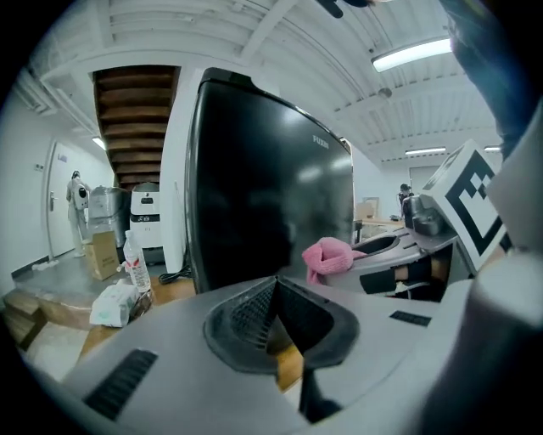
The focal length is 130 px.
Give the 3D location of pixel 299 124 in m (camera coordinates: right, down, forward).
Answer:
(0.043, -0.154, 0.192)

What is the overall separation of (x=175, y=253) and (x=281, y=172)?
1.33 m

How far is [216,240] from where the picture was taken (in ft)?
0.43

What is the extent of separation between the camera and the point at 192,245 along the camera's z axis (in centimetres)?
12.0

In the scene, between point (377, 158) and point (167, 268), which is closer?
point (167, 268)

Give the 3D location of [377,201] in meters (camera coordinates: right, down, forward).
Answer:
(4.218, -0.496, 4.399)

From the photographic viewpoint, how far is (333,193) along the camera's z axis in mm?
269

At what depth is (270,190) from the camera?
0.551ft

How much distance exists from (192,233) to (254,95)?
19.6cm

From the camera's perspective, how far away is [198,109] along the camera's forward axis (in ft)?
0.34

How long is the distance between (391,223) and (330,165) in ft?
10.20

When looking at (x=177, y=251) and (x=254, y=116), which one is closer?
(x=254, y=116)

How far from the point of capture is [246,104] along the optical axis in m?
0.14

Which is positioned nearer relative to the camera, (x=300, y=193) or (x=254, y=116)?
(x=254, y=116)

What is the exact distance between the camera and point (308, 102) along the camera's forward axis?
5.254 ft

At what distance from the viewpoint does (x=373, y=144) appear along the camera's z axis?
2972 mm

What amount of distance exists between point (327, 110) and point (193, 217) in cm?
275.3

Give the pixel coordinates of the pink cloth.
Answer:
(332, 256)
